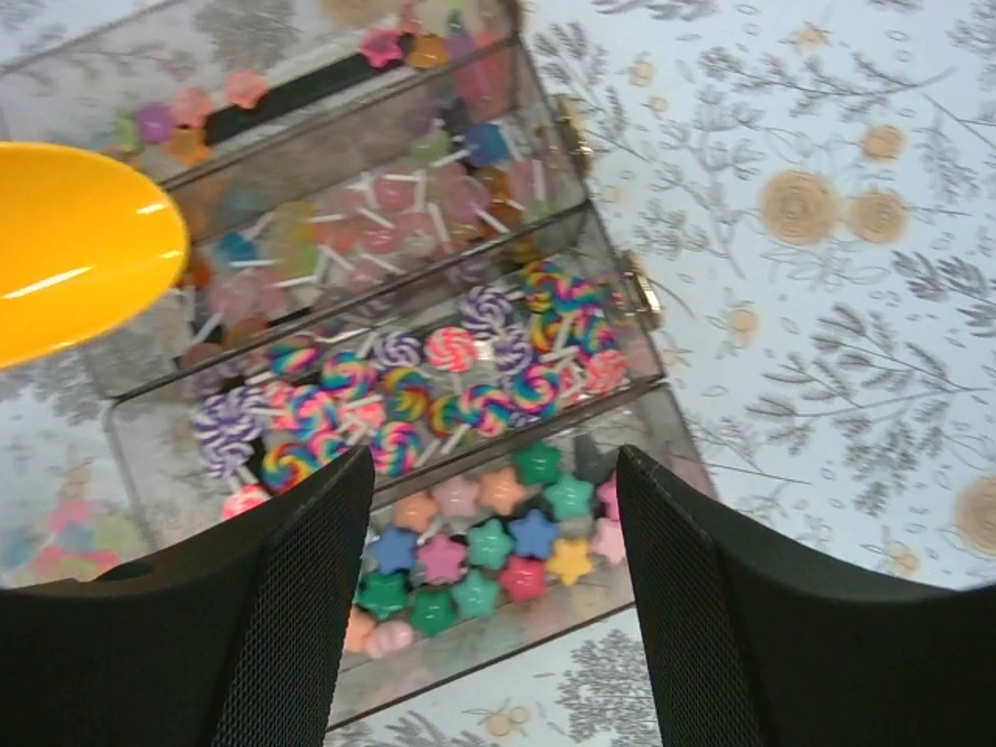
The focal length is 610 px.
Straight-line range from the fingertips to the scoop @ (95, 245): 13 centimetres.
